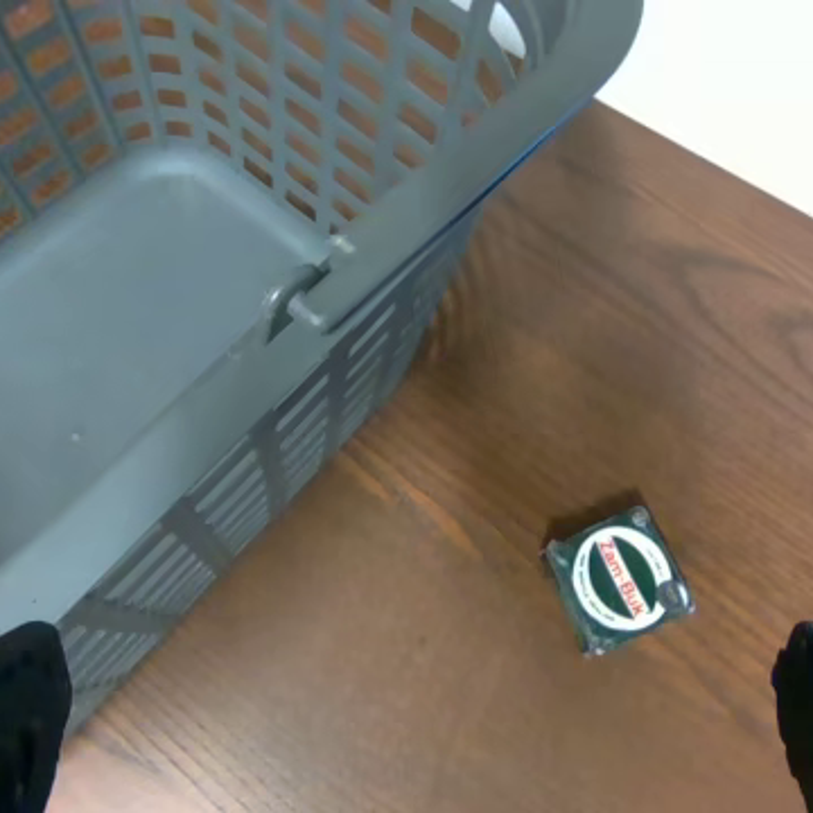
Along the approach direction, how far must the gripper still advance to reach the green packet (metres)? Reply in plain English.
Counting only the direction the gripper points, the green packet is ahead of the jaw tips by 0.243 meters.
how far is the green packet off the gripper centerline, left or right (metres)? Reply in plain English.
The horizontal offset in the image from the tool tip to the green packet is 0.112 meters right.
